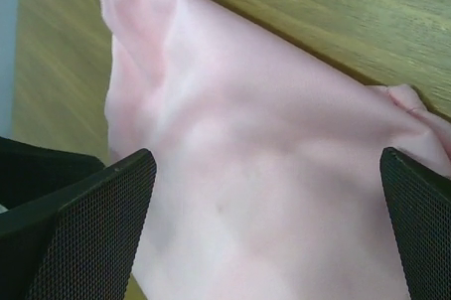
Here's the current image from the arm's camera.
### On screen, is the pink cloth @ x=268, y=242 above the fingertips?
No.

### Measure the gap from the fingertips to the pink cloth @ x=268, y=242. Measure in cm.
About 5.9 cm.

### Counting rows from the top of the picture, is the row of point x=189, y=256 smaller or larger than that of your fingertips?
Larger.

